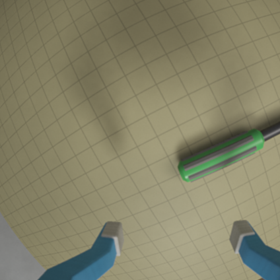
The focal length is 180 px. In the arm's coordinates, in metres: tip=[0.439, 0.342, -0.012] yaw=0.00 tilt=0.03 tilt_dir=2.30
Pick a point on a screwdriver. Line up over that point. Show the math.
Screwdriver: pixel (231, 150)
Where the gripper would land: (175, 195)
Offset right in the image ≈ 0.041 m
Offset up in the image ≈ 0.047 m
Image right, in the arm's axes = (cos(yaw), sin(yaw)) = (cos(0.00), sin(0.00)) = (1.000, 0.000)
Image up, in the arm's axes = (-sin(yaw), cos(yaw)) = (0.000, 1.000)
Move = offset right × image right + offset up × image up = 0.041 × (1.000, 0.000) + 0.047 × (0.000, 1.000) = (0.041, 0.047) m
Goal = tip + move = (0.439, 0.342) + (0.041, 0.047) = (0.480, 0.389) m
Length of the move = √(0.041² + 0.047²) = 0.062 m
Lined up already (within 0.02 m)? 0.062 ≥ 0.02, so no
